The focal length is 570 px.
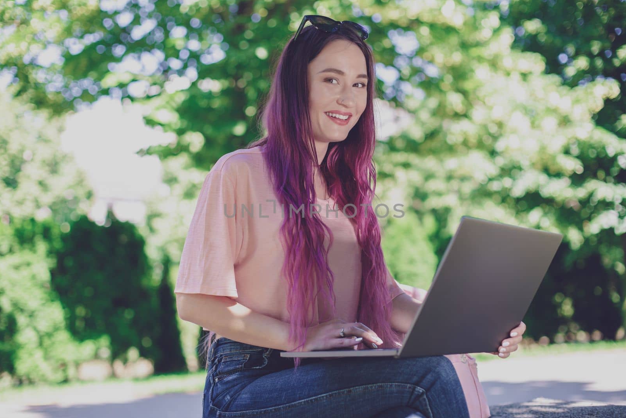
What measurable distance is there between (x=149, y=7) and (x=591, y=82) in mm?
6154

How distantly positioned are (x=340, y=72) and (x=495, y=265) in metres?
0.94

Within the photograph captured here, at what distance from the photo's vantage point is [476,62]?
7.86 meters

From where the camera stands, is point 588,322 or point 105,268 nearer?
point 105,268

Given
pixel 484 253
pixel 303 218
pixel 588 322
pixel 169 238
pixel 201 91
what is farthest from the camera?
pixel 169 238

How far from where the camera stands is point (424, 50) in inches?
289

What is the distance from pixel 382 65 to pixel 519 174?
2944mm

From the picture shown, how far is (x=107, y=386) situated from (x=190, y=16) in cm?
490

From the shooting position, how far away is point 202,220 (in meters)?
1.66

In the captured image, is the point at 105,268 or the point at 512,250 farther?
the point at 105,268

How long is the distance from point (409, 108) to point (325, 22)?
6847 millimetres

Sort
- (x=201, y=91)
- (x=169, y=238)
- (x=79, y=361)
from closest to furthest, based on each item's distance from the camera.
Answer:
1. (x=201, y=91)
2. (x=79, y=361)
3. (x=169, y=238)

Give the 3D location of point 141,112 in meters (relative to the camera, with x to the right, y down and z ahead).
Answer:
(-1.87, -1.05, 6.22)

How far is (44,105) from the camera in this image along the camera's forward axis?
751 centimetres

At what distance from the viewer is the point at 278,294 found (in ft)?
5.81

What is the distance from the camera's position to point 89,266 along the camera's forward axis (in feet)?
27.8

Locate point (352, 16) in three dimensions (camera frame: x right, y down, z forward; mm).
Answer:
(461, -2235, 6633)

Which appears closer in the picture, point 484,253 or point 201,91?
point 484,253

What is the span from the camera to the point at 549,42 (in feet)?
27.9

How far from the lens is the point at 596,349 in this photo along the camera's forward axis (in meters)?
9.76

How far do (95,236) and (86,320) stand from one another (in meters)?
1.25

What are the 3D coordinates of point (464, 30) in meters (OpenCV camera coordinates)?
(1.98, -2.32, 7.42)

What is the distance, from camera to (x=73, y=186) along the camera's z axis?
39463mm
